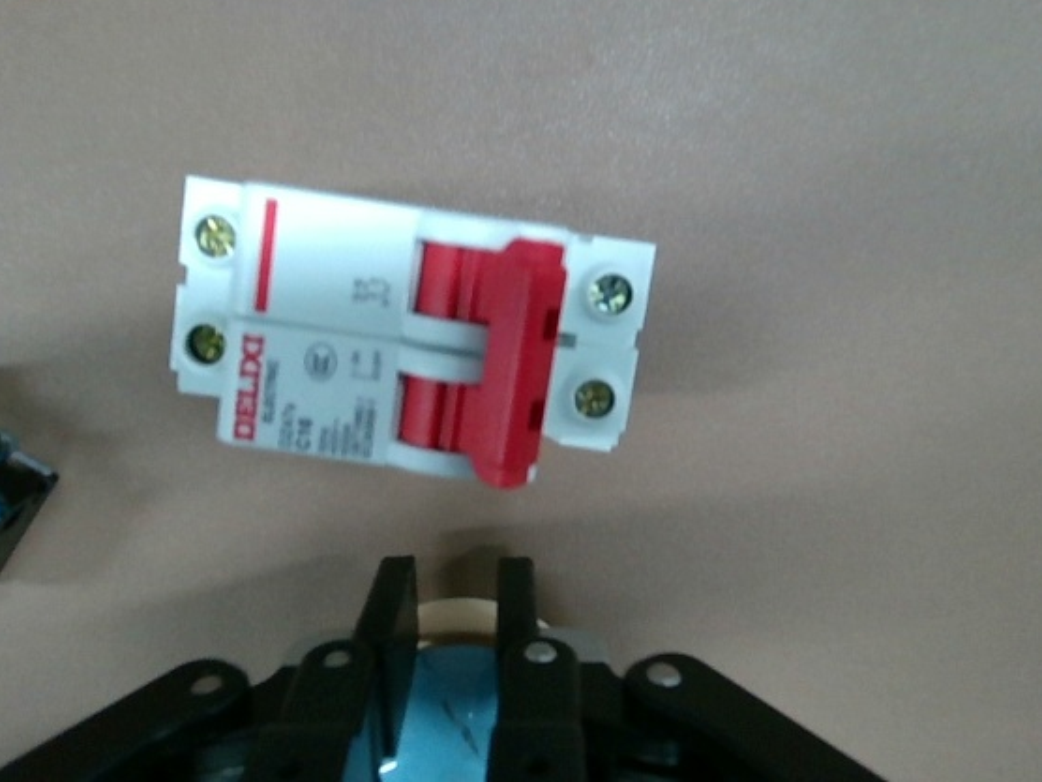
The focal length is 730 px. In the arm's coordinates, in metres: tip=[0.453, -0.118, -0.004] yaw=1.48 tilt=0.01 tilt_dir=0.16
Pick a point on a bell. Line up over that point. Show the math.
Bell: at (452, 715)
Spot straight below the gripper: (454, 599)
Error right in the image ≈ 0.001 m
Error up in the image ≈ -0.010 m
Image right, in the arm's axes = (cos(yaw), sin(yaw)) = (cos(1.48), sin(1.48)) = (0.091, 0.996)
Image up, in the arm's axes = (-sin(yaw), cos(yaw)) = (-0.996, 0.091)
Move = error right * image right + error up * image up = 0.001 * (0.091, 0.996) + (-0.010) * (-0.996, 0.091) = (0.010, 0.000) m
Target = tip + move = (0.453, -0.118) + (0.010, 0.000) = (0.463, -0.118) m
Distance to move = sqrt(0.010^2 + 0.000^2) = 0.010 m
Already lined up (within 0.02 m)? 0.010 < 0.02, so yes
